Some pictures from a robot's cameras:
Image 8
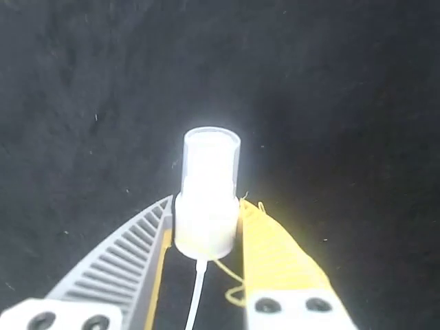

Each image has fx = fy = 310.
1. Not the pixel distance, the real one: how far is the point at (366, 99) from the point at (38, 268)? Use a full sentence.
The point at (38, 268) lies at a distance from the point at (366, 99) of about 20.3 centimetres.
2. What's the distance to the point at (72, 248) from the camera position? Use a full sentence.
Seen from the camera, the point at (72, 248) lies at a depth of 18.2 centimetres.
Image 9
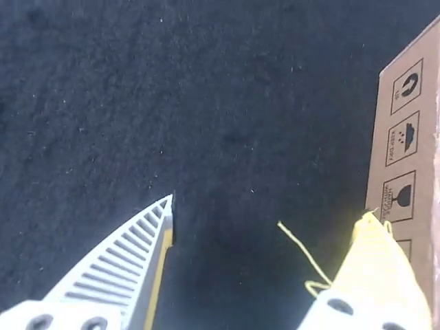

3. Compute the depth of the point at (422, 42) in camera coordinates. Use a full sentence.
The point at (422, 42) appears at a camera distance of 15.2 centimetres.
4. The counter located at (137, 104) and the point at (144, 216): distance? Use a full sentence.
The 3D distance between the counter located at (137, 104) and the point at (144, 216) comes to 7.7 centimetres.
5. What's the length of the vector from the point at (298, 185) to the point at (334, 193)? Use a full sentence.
The segment joining the point at (298, 185) and the point at (334, 193) has a length of 2.0 centimetres.
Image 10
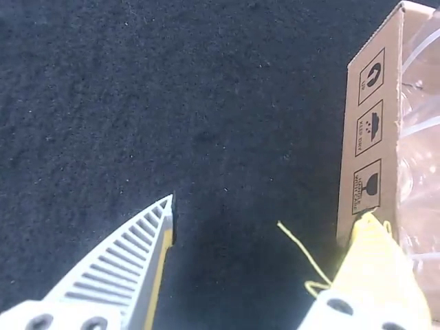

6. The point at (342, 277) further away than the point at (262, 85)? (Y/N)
N.
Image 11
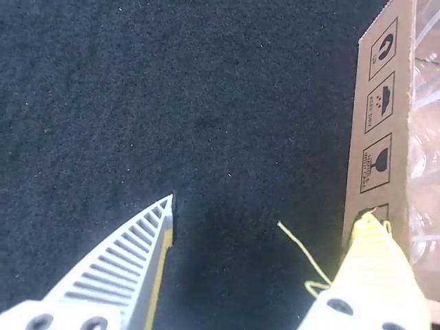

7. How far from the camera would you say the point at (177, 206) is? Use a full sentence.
Seen from the camera, the point at (177, 206) lies at a depth of 15.1 centimetres.
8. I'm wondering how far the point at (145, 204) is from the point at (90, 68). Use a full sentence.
distance from the point at (90, 68) to the point at (145, 204) is roughly 8.0 centimetres
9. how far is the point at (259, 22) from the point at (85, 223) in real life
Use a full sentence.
The Euclidean distance from the point at (85, 223) to the point at (259, 22) measures 14.7 centimetres.
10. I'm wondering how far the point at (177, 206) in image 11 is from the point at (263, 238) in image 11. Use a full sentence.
Between the point at (263, 238) in image 11 and the point at (177, 206) in image 11, the distance is 4.4 centimetres.
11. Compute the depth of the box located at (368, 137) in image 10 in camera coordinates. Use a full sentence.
Relative to the camera, the box located at (368, 137) in image 10 sits at a depth of 14.9 centimetres.
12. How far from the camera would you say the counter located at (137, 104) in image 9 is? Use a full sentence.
The counter located at (137, 104) in image 9 has a depth from the camera of 17.0 centimetres.
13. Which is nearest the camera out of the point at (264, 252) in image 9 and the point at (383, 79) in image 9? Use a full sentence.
Of the point at (264, 252) in image 9 and the point at (383, 79) in image 9, the lower depth value goes to the point at (264, 252) in image 9.
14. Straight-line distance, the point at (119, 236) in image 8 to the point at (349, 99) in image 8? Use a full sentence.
The distance from the point at (119, 236) in image 8 to the point at (349, 99) in image 8 is 11.7 centimetres.
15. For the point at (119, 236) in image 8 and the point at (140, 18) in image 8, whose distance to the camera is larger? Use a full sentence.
Measured from the camera, the farther of the point at (119, 236) in image 8 and the point at (140, 18) in image 8 is the point at (140, 18) in image 8.
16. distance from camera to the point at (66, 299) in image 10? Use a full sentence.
From where the picture was taken, the point at (66, 299) in image 10 is about 8.3 centimetres away.
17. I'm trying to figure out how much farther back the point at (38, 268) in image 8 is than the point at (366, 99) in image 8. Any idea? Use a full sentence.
The distance from the camera to the point at (38, 268) in image 8 minus the distance to the point at (366, 99) in image 8 comes out to 4.2 centimetres.
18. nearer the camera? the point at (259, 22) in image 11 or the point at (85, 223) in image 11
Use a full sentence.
Looking at the point at (259, 22) in image 11 and the point at (85, 223) in image 11, what sits nearer the lens is the point at (85, 223) in image 11.
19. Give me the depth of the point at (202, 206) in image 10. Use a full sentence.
From the lens, the point at (202, 206) in image 10 is about 16.0 centimetres away.
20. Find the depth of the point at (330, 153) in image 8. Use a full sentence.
The point at (330, 153) in image 8 sits 15.7 centimetres from the camera.
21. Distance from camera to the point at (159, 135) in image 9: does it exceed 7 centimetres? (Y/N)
Y.
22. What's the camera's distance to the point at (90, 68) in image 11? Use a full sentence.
From where the picture was taken, the point at (90, 68) in image 11 is about 16.8 centimetres away.
